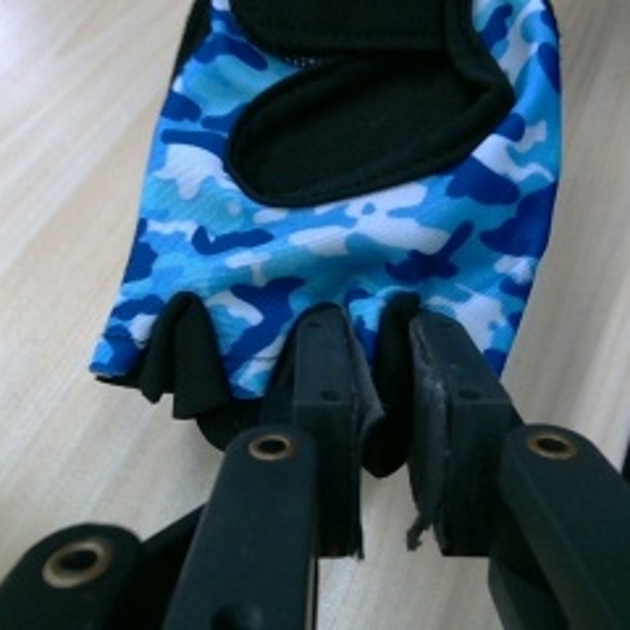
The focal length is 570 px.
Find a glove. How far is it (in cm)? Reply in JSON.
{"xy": [353, 169], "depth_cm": 10.0}
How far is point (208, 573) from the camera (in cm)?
5.0
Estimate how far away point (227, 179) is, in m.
0.10
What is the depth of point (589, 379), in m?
0.14
